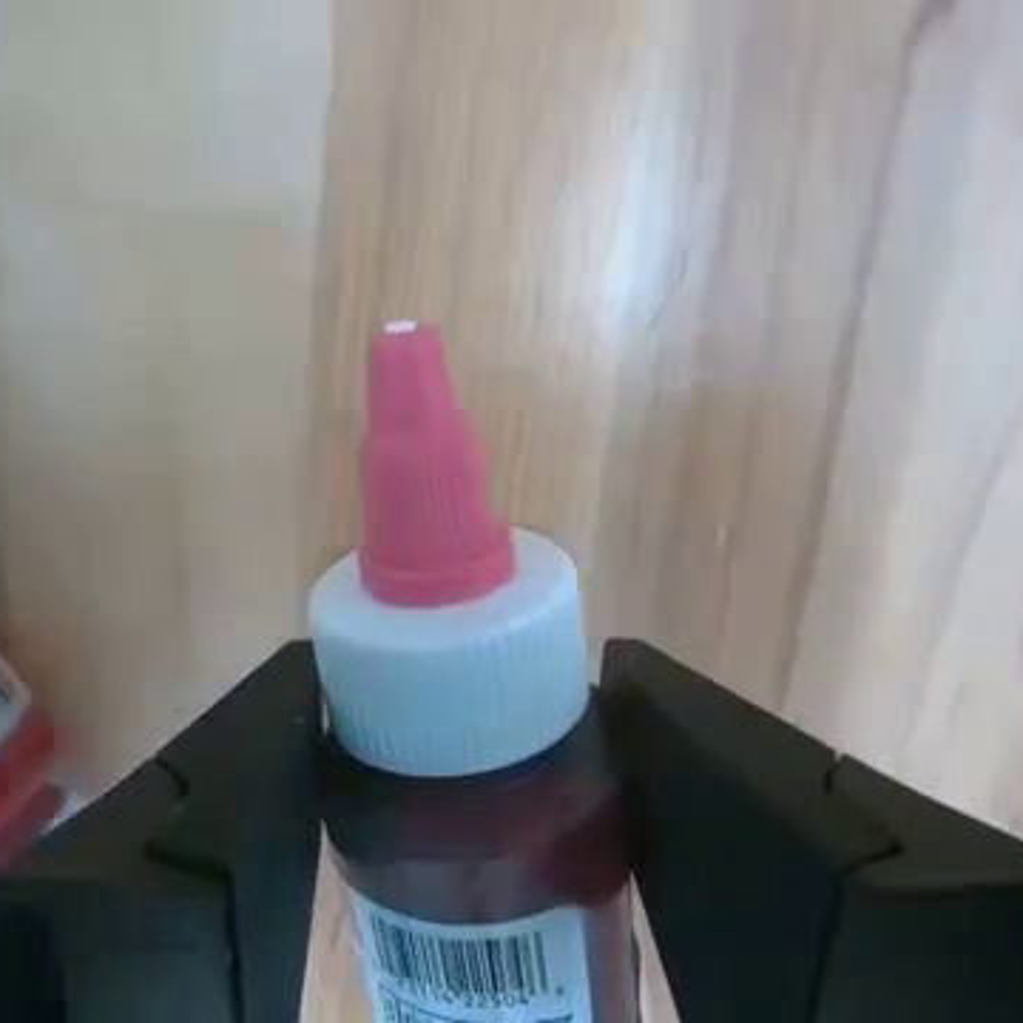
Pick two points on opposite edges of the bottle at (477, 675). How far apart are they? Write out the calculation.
Real size ≈ 2.5 cm
Edge pixels: (325, 696), (587, 661)
Size in the image = √((587 − 325)² + (696 − 661)²) = 264 px
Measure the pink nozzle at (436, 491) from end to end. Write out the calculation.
Real size ≈ 2.5 cm
Edge pixels: (436, 331), (436, 603)
Size in the image = 603 − 331 = 272 px
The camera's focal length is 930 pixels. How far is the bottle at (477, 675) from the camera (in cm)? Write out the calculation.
Distance = focal length × real size / size in the image = 930 × 2.5 / 264 = 8.8 cm
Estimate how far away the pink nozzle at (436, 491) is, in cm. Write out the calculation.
Distance = focal length × real size / size in the image = 930 × 2.5 / 272 = 8.5 cm
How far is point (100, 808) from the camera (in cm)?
6.7
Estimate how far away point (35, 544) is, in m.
0.138
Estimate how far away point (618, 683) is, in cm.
9.6
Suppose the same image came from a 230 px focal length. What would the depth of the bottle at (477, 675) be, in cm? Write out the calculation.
Distance = focal length × real size / size in the image = 230 × 2.5 / 264 = 2.2 cm
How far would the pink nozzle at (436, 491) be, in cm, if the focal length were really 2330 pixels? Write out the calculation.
Distance = focal length × real size / size in the image = 2330 × 2.5 / 272 = 21.4 cm
